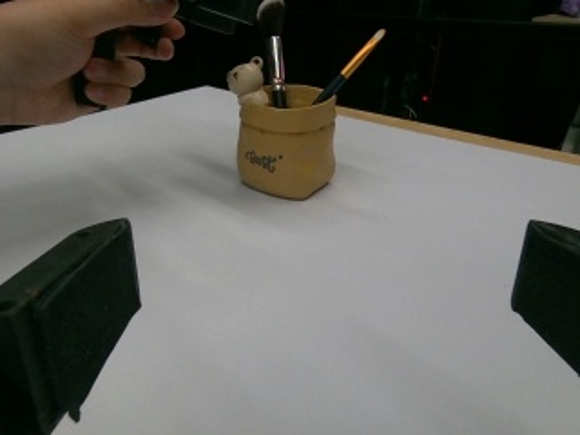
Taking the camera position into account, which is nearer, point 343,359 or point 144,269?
point 343,359

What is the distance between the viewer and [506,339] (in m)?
0.196

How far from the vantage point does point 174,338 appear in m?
0.202

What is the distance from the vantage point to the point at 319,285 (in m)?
0.235

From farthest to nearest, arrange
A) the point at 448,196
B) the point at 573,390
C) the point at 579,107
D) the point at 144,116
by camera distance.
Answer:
the point at 579,107 > the point at 144,116 > the point at 448,196 > the point at 573,390

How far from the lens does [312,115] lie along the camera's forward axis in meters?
0.293

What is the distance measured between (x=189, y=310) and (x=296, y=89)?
0.215 metres

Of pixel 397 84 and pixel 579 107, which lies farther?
pixel 397 84

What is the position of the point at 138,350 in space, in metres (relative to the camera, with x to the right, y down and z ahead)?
(-0.075, 0.066, 0.195)

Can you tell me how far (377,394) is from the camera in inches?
6.76

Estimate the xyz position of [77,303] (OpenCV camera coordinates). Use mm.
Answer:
(-36, 15, 66)

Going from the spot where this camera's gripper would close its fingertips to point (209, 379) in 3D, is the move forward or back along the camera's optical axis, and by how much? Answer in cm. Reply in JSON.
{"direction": "forward", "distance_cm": 6.7}

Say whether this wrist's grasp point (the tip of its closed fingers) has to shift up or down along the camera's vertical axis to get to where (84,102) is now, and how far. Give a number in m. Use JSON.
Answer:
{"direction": "up", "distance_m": 0.090}

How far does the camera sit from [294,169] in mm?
311

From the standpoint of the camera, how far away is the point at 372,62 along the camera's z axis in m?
1.526

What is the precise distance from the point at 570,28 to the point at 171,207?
101.8 cm

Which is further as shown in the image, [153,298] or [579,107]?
[579,107]

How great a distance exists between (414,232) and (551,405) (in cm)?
13.7

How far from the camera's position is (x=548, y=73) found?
149.3cm

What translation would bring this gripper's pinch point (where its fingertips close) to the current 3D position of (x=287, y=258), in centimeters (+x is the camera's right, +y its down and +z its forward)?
(-1.0, 2.0, 14.7)

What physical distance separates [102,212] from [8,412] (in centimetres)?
27.9

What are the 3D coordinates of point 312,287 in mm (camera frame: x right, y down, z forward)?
(13, 41, 234)

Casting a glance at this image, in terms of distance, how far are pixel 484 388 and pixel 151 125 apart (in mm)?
458

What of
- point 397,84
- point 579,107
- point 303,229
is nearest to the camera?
point 303,229

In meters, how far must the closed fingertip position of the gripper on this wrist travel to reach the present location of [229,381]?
0.102

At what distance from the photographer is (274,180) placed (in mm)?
320

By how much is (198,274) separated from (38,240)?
13.2 cm
